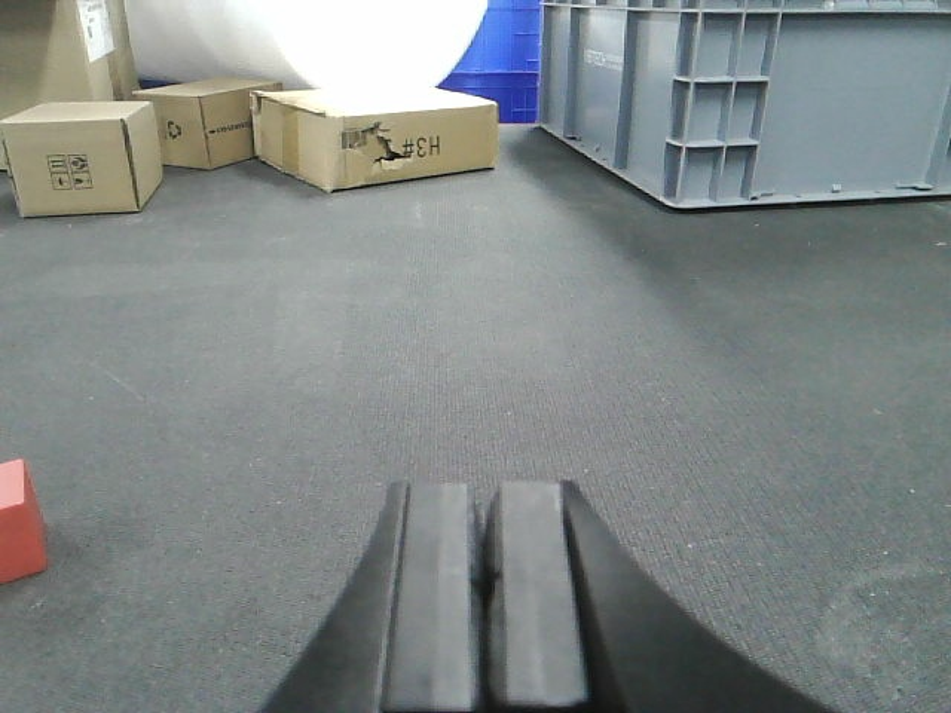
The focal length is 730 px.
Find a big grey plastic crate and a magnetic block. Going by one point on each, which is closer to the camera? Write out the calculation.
Big grey plastic crate: at (751, 97), depth ≈ 73.6 cm
Magnetic block: at (17, 519), depth ≈ 29.3 cm
Comparison: 29.3 < 73.6
Answer: magnetic block
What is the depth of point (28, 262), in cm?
64.8
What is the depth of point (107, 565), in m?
0.312
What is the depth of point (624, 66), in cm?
85.2
